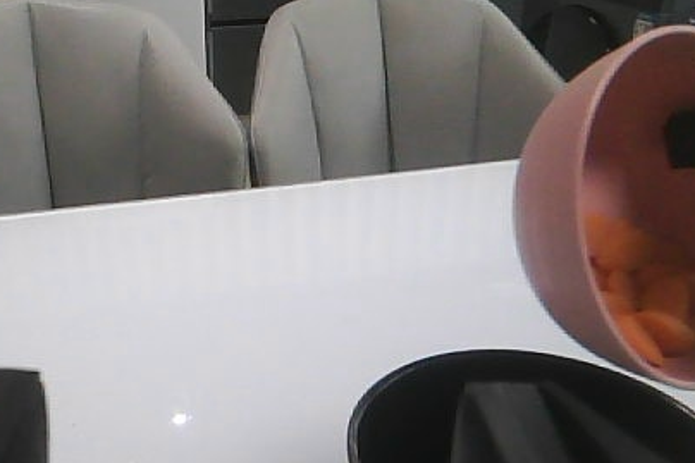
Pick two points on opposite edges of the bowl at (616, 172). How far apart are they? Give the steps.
Real span ≈ 12.8 cm
Edge pixels: (657, 30), (657, 379)
Span in the image = 379 − 30 = 349 px
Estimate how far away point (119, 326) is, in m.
0.661
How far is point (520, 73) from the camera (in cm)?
120.9
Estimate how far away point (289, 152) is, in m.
1.157
